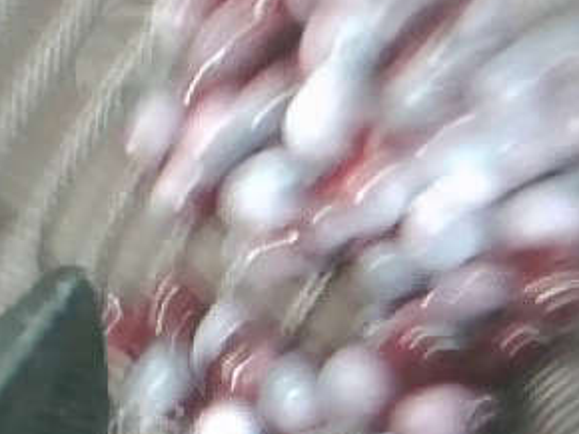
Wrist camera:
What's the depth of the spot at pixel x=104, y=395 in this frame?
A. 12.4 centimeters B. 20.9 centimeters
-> A
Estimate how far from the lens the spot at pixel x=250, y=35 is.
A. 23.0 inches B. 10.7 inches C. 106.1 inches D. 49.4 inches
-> B
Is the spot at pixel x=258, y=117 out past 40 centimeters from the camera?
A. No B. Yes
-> A
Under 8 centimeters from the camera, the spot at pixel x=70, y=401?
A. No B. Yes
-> A
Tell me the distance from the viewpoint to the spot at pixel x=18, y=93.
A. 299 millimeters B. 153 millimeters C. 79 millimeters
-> A
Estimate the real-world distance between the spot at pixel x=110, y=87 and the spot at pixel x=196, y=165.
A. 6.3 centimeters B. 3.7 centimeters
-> B
